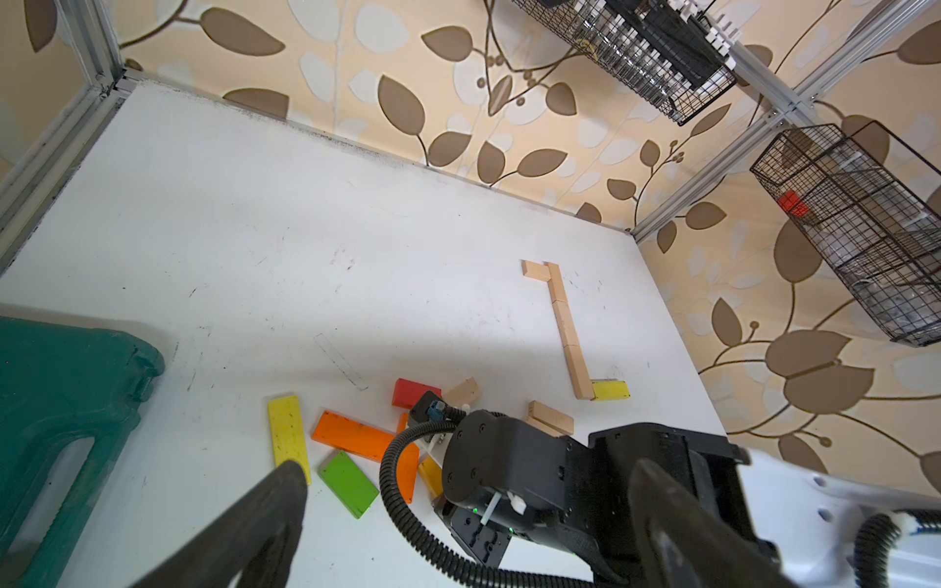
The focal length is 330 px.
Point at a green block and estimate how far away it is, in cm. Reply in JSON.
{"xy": [354, 488], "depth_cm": 34.1}
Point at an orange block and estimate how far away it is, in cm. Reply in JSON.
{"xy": [338, 431], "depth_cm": 36.1}
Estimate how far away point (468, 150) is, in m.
0.707
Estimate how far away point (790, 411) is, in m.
0.662
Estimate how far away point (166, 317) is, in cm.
35.4
